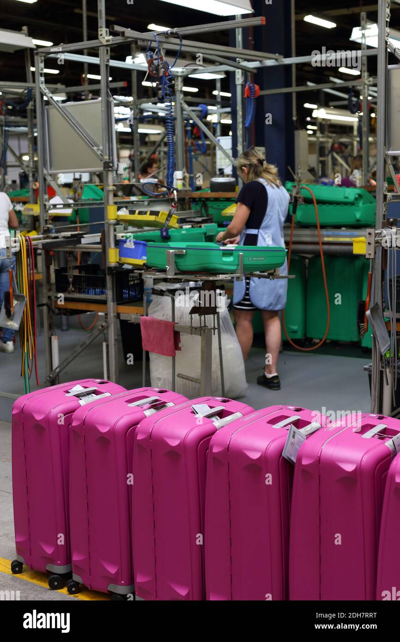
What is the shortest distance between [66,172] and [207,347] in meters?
1.77

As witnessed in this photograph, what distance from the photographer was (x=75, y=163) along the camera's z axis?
203 inches

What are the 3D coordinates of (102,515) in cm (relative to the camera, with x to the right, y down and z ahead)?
(-35, 70, 264)

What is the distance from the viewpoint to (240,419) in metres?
2.54

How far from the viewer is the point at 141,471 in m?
2.52

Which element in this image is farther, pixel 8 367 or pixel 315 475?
pixel 8 367

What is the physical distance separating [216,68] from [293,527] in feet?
18.0

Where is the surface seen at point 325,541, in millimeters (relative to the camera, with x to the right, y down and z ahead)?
(375, 658, 2186)

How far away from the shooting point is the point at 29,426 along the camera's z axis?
2828 mm

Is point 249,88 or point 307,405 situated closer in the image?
point 307,405

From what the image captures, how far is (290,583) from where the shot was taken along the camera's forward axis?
228 cm

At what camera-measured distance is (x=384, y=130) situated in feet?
11.4

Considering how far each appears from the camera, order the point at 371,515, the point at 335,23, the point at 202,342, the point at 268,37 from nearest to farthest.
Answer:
the point at 371,515
the point at 202,342
the point at 268,37
the point at 335,23

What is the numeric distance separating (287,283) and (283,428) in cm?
399

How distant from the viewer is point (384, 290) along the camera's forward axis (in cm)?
383

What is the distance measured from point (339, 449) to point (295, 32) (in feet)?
47.7

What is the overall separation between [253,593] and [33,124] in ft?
24.7

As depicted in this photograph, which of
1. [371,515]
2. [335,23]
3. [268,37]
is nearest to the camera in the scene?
[371,515]

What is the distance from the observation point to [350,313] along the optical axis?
250 inches

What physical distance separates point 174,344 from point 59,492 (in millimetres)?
1733

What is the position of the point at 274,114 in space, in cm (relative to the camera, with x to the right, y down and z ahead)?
(78, -218, 771)

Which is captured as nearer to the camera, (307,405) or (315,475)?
(315,475)

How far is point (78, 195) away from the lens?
9812 mm
